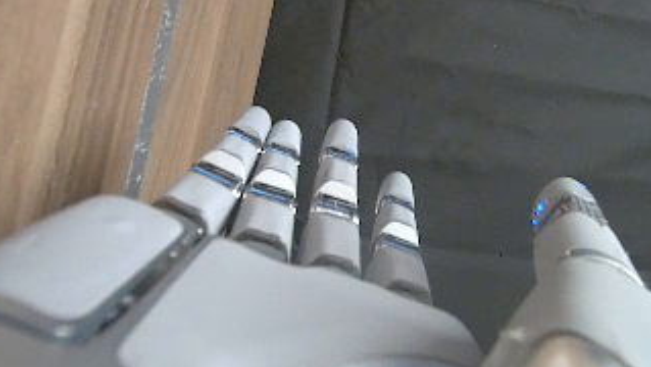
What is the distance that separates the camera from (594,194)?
1.768 feet

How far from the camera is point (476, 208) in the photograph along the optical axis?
54.4 cm

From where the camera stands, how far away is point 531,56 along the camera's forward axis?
53.2 cm

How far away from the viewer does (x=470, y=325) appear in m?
0.551

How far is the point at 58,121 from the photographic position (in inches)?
7.35

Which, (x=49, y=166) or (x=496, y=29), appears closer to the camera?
(x=49, y=166)

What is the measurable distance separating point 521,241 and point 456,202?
9.5cm

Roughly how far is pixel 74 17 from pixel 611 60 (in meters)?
0.578

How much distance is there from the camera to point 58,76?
0.180 meters

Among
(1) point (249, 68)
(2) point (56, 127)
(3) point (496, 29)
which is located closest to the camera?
(2) point (56, 127)

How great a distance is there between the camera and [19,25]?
0.156 meters

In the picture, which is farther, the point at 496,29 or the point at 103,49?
the point at 496,29

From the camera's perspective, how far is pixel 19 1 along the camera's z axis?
153 mm

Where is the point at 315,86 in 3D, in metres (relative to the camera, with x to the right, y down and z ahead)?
(-0.009, -0.107, 0.539)

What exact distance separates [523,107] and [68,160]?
49.3 centimetres

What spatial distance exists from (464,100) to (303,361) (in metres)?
0.518

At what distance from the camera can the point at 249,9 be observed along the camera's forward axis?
1.413 ft

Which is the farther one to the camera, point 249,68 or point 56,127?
point 249,68

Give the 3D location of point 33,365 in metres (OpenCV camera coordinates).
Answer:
(-0.033, 0.019, 0.056)

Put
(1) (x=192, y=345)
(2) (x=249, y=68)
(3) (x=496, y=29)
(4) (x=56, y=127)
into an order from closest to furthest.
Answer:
(1) (x=192, y=345), (4) (x=56, y=127), (2) (x=249, y=68), (3) (x=496, y=29)

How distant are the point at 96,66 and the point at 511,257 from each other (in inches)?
19.39

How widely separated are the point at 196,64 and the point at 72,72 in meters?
0.142

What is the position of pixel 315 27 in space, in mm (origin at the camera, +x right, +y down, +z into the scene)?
(-9, -172, 536)
